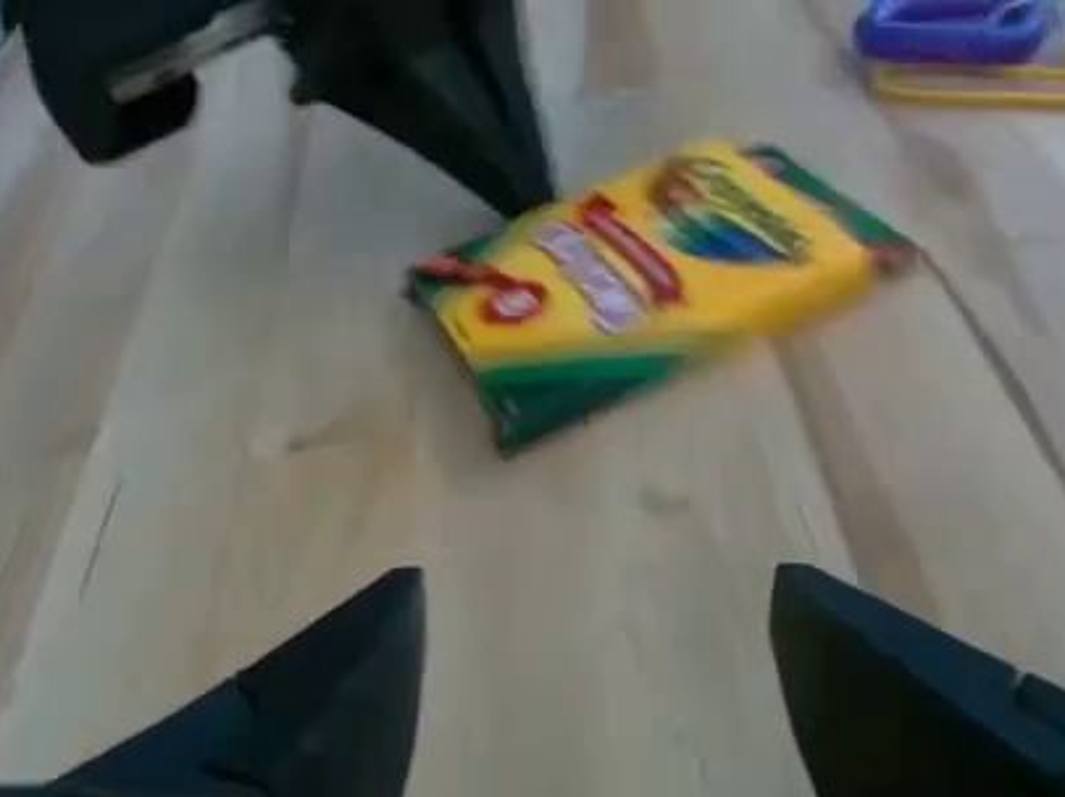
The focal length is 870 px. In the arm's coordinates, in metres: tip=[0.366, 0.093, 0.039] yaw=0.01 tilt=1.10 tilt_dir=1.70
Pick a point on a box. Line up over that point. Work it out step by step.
Box: at (653, 251)
Spot straight below the gripper: (671, 770)
Gap right in the picture ≈ 0.010 m (measured parallel to the ground, though from here the point appears left of the landing spot)
Gap up in the picture ≈ 0.129 m
Picture right, in the arm's axes = (cos(yaw), sin(yaw)) = (cos(0.01), sin(0.01)) = (1.000, 0.010)
Picture up, in the arm's axes = (-sin(yaw), cos(yaw)) = (-0.010, 1.000)
Move = gap right · picture right + gap up · picture up = 0.010 · (1.000, 0.010) + 0.129 · (-0.010, 1.000) = (0.009, 0.129) m
New position = tip + move = (0.366, 0.093) + (0.009, 0.129) = (0.375, 0.222) m
Length of the move = √(0.009² + 0.129²) = 0.129 m
Lined up already (within 0.02 m)? 0.129 ≥ 0.02, so no
